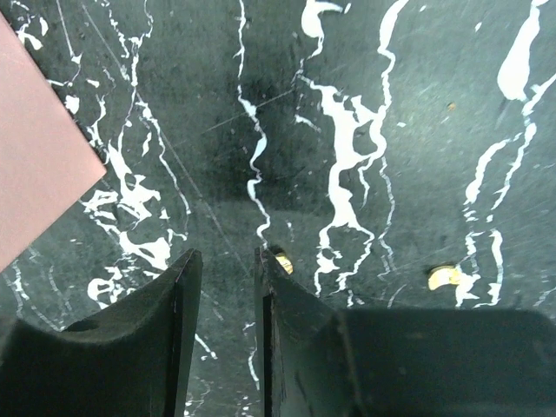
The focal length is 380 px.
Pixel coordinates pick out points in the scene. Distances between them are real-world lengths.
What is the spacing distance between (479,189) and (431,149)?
27 mm

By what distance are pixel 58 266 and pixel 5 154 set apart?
0.109 meters

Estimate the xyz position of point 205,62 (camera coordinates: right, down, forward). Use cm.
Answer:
(-2.8, -5.5, 14.1)

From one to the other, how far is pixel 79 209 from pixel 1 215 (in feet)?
0.238

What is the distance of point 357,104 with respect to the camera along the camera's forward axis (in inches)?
5.68

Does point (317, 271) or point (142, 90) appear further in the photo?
point (317, 271)

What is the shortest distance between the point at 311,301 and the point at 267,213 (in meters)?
0.086

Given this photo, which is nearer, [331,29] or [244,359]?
[331,29]

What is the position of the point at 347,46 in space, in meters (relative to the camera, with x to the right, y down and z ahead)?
(0.024, -0.056, 0.134)

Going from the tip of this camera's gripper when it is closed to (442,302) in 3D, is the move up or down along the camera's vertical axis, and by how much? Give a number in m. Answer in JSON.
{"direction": "down", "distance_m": 0.027}

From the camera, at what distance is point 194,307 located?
0.125 meters

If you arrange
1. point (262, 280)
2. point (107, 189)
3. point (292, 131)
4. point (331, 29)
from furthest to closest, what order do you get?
point (107, 189)
point (292, 131)
point (331, 29)
point (262, 280)

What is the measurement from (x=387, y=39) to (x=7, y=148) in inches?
5.38

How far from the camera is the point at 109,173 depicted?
172 mm

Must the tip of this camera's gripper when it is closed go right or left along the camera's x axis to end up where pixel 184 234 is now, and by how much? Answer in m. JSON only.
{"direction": "left", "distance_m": 0.026}

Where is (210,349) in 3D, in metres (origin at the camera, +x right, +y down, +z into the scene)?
(-0.043, 0.089, 0.234)

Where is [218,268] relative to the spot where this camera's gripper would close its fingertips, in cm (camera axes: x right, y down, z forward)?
(-1.0, 1.3, 4.9)

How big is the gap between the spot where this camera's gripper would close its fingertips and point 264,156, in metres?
0.045

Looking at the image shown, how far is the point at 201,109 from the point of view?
15.1 centimetres

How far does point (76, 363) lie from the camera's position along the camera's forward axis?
0.144ft

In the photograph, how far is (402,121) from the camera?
5.75 inches

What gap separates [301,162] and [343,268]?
0.060 meters

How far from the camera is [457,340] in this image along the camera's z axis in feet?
0.111

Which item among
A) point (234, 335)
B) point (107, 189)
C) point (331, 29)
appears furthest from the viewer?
point (234, 335)

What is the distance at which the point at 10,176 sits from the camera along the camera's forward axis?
12.1cm

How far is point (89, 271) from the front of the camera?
8.25 inches

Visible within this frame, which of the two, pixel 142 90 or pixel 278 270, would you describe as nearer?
pixel 278 270
